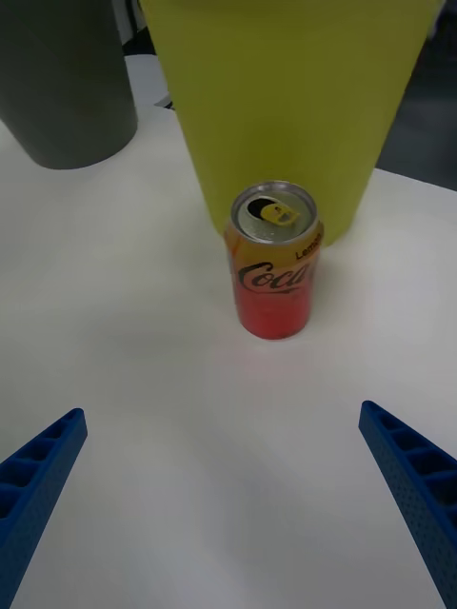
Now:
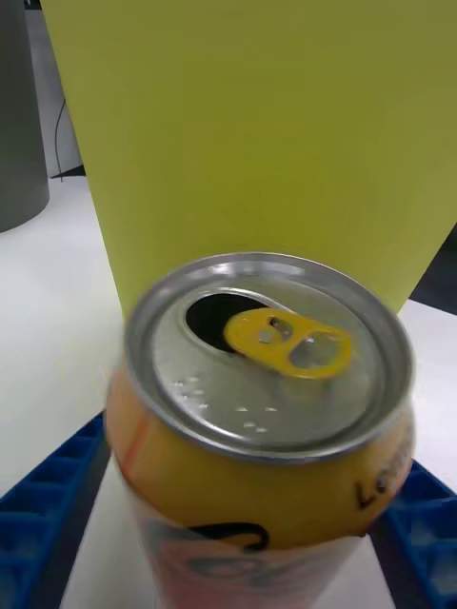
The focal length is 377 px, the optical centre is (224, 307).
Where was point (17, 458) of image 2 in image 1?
[165, 281]
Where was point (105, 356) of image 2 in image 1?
[197, 230]
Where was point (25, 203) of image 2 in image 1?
[126, 130]
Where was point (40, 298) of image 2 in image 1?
[153, 199]
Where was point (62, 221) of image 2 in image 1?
[151, 139]
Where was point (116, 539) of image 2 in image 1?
[216, 310]
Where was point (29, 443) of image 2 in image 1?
[169, 275]
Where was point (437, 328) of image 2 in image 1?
[411, 196]
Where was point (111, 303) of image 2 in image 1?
[196, 198]
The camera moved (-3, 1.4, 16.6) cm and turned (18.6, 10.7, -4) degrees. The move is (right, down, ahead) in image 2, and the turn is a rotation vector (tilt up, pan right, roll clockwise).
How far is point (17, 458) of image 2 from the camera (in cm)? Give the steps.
Same point in image 1: (165, 281)
Lens distortion: small
With the camera's turn undone = (165, 281) rotated by (-18.6, -10.7, 4) degrees = (84, 401)
Shift in x = 84 - 17 = 67 px
Pixels from centre = 84 - 224 = -140 px
Depth = (focal length * move right - pixels from centre * move ahead) / shift = (377 * (-3) - (-140) * 16.6) / 67 = (-1131 - (-2324)) / 67 = 1193 / 67 = 17.8 cm
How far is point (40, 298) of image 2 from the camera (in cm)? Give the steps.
Same point in image 1: (153, 199)
Lens distortion: small
With the camera's turn undone = (153, 199) rotated by (-18.6, -10.7, 4) degrees = (84, 315)
Shift in x = 84 - 40 = 44 px
Pixels from centre = 84 - 224 = -140 px
Depth = (focal length * move right - pixels from centre * move ahead) / shift = (377 * (-3) - (-140) * 16.6) / 44 = (-1131 - (-2324)) / 44 = 1193 / 44 = 27.1 cm
